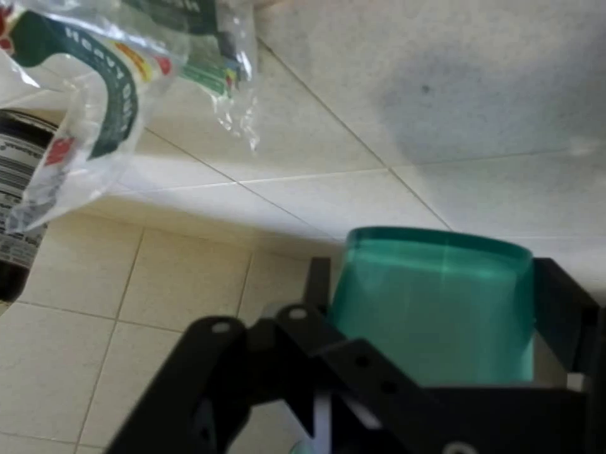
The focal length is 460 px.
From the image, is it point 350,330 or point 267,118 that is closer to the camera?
point 350,330

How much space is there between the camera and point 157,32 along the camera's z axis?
5.49 inches

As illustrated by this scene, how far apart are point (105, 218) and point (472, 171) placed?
37.1cm

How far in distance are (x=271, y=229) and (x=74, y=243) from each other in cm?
20.5

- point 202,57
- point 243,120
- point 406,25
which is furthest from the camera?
point 243,120

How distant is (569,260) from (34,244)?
33.0 cm

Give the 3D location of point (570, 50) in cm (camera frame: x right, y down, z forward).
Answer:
(7.5, -4.9, 12.4)

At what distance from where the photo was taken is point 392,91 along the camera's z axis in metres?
0.160

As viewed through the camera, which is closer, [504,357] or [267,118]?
[504,357]

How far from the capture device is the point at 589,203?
0.700ft

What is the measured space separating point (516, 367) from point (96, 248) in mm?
415

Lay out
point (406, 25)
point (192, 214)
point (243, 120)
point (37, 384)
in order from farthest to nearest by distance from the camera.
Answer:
point (37, 384) → point (192, 214) → point (243, 120) → point (406, 25)

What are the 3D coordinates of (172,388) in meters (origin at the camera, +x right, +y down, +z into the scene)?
(-0.026, 0.032, 0.094)

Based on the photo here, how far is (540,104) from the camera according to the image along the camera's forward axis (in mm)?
149

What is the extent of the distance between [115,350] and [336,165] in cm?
32.6

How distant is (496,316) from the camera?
0.459 feet

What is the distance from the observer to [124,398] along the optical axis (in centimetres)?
44.3

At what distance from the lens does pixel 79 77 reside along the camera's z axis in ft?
0.599

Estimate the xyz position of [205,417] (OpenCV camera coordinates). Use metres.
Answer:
(-0.018, 0.036, 0.088)

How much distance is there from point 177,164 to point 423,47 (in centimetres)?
17.9

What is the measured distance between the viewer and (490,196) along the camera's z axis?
0.229m

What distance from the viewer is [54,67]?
0.184 m

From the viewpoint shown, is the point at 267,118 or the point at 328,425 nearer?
the point at 328,425
